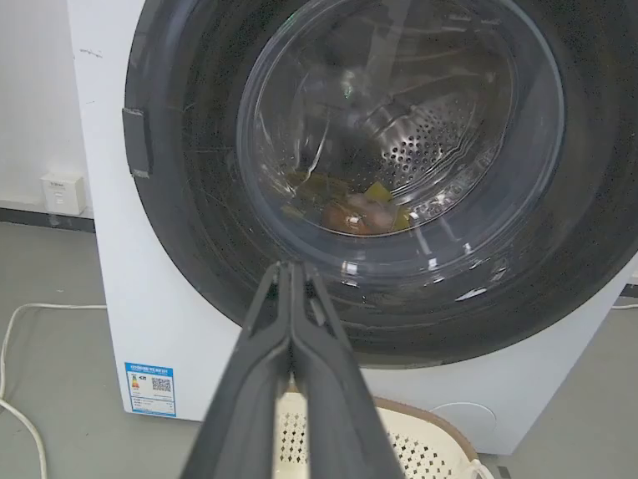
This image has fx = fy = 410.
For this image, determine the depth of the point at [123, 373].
~56.3 centimeters

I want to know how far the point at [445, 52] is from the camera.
~38.5 centimeters

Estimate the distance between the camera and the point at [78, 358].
~71.8 centimeters

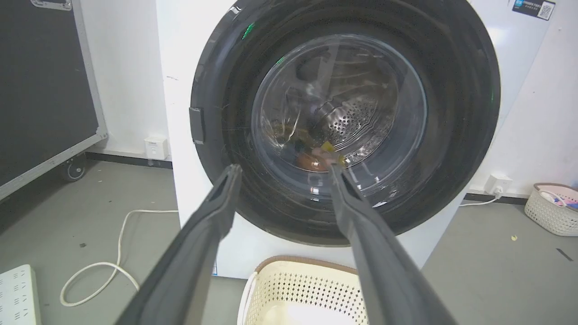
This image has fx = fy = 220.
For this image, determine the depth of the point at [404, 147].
~42.1 centimeters

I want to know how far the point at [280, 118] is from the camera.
~43.1 centimeters

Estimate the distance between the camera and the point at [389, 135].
~43.0 centimeters

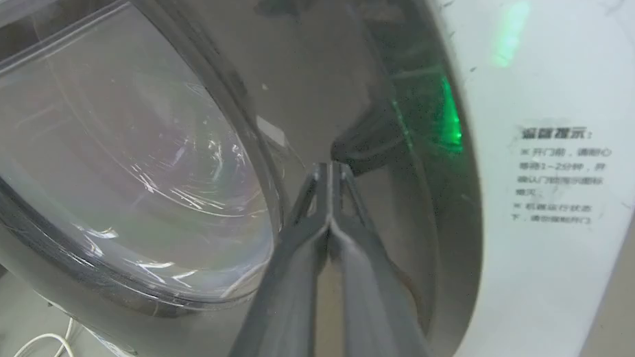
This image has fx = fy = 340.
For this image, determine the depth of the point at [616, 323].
~49.8 centimeters

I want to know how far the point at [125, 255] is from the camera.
~33.9 centimeters

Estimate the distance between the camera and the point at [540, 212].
~14.0 centimeters

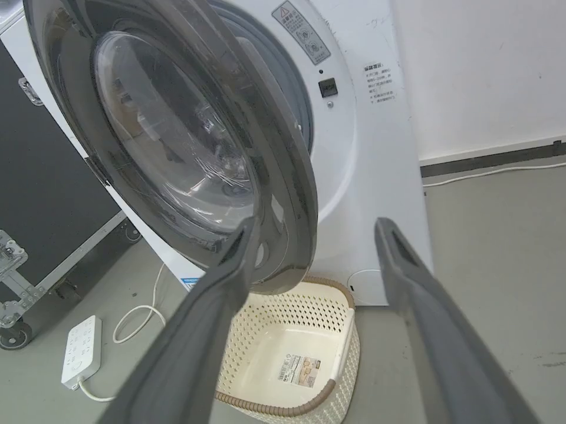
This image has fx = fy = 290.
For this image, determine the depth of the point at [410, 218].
~44.6 centimeters

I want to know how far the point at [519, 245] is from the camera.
~61.3 centimeters

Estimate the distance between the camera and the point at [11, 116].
~101.4 centimeters

